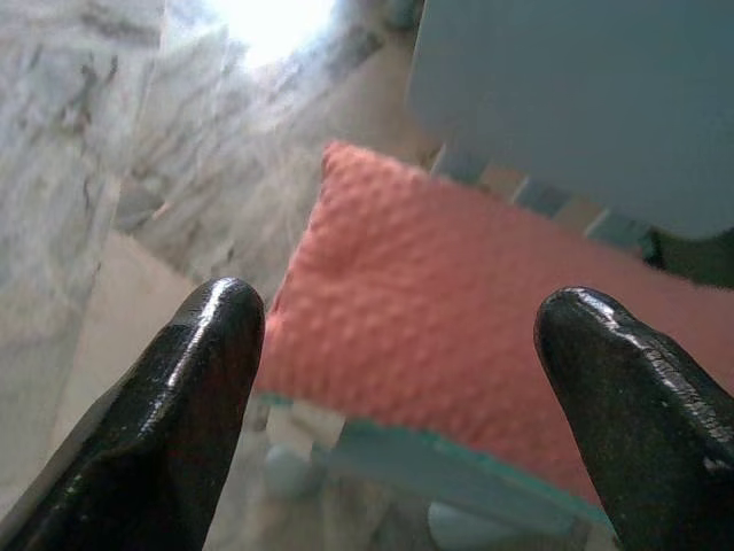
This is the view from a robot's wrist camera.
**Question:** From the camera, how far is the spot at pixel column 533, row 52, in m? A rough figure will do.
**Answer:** about 0.37 m

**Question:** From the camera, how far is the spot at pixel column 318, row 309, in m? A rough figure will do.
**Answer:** about 0.37 m

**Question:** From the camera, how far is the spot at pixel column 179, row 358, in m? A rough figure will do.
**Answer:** about 0.07 m

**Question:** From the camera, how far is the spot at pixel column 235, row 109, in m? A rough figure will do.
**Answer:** about 1.04 m

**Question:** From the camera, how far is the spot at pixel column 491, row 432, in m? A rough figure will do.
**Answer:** about 0.35 m

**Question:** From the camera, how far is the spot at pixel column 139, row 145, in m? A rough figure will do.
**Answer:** about 0.93 m

